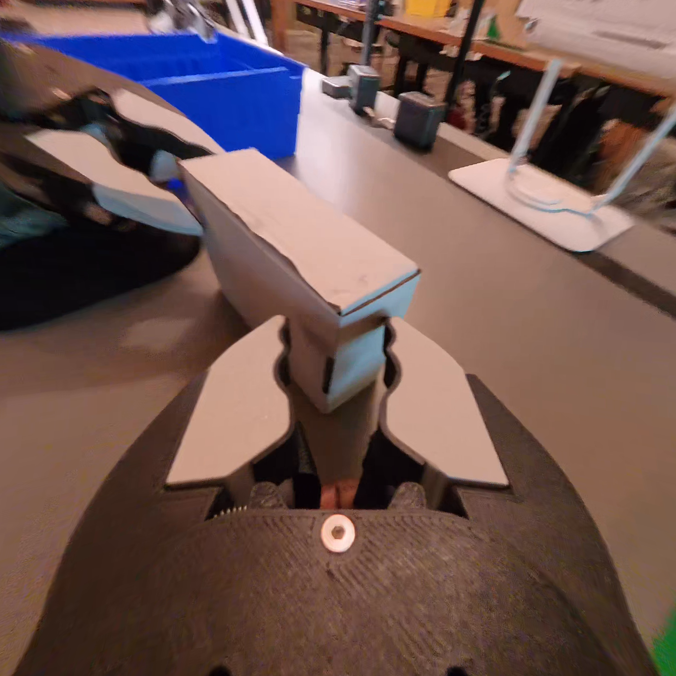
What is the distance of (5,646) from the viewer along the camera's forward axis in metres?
0.121

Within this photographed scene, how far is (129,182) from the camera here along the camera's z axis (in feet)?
0.539

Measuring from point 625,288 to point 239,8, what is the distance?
1.400m

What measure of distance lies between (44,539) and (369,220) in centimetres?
37.1

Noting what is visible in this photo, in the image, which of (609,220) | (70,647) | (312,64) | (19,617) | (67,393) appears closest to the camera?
(70,647)

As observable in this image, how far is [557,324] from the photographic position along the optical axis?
0.894 feet

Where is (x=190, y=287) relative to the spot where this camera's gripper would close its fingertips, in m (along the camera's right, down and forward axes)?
(-0.133, -0.038, 0.111)

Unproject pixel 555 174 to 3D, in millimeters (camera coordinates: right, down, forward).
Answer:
(1227, -925, 1601)

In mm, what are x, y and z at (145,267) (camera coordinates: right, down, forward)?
(-167, -61, 247)

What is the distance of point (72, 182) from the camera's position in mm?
155

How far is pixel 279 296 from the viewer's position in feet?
0.497

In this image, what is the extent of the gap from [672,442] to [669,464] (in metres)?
0.021

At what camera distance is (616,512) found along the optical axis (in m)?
0.178

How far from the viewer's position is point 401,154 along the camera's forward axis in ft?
1.568

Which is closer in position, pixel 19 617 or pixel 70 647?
pixel 70 647

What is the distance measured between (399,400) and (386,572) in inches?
1.69

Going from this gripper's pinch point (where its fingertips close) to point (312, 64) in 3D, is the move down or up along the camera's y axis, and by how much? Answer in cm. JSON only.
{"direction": "up", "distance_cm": 329.4}

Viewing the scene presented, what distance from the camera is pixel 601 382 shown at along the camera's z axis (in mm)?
236

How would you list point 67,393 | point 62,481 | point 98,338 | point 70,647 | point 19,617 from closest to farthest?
point 70,647 → point 19,617 → point 62,481 → point 67,393 → point 98,338

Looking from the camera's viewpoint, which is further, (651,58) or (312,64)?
(312,64)

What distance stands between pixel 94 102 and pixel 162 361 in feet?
0.560

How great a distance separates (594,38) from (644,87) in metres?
1.347

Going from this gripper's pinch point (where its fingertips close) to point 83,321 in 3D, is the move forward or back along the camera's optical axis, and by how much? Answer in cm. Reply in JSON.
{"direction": "forward", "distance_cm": 7.8}

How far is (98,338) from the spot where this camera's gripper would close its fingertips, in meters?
0.195

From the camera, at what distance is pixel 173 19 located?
870mm

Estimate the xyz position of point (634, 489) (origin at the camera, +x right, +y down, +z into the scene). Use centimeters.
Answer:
(19.6, 10.0, 18.8)
